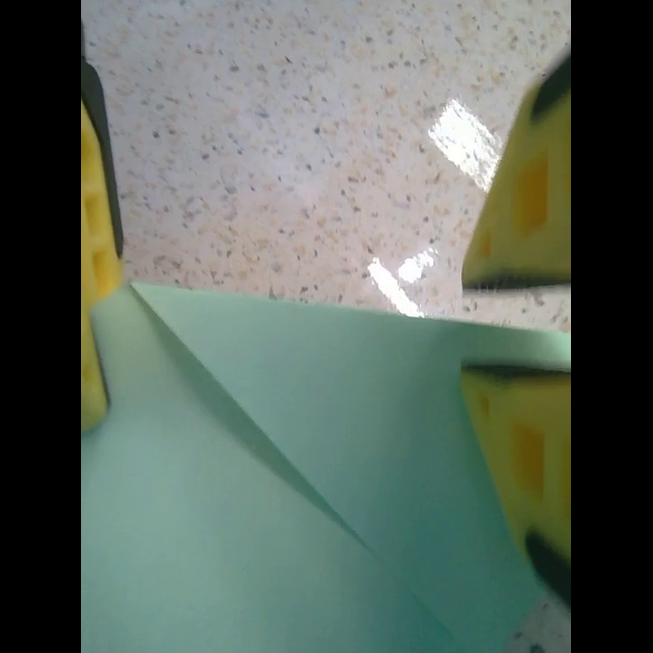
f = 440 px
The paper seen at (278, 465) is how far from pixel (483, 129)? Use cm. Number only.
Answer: 14.0
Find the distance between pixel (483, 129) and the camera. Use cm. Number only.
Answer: 16.0
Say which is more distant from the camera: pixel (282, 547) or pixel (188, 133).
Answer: pixel (188, 133)
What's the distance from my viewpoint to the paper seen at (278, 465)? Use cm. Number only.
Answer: 9.2
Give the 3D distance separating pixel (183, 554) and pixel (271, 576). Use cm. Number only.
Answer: 1.9
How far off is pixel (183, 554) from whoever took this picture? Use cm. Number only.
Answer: 8.7
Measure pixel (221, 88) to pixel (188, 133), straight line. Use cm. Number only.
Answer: 2.6
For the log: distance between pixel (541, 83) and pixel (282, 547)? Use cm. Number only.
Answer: 9.3
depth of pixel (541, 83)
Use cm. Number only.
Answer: 6.0
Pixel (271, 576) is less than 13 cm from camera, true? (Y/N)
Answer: Y
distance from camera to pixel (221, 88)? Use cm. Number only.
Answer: 16.5
